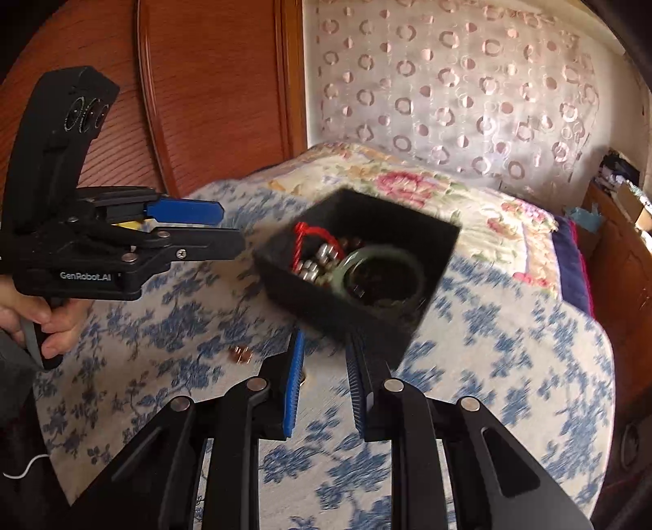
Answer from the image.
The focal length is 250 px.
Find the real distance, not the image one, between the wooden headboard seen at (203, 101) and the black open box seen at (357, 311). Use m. 1.028 meters
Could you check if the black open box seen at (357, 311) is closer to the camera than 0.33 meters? Yep
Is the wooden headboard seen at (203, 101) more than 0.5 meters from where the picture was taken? Yep
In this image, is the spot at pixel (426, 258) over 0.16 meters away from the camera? Yep
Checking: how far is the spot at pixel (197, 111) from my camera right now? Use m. 0.721 meters
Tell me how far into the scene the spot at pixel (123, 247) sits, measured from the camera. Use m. 0.090 meters
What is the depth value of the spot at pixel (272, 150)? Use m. 1.175 meters
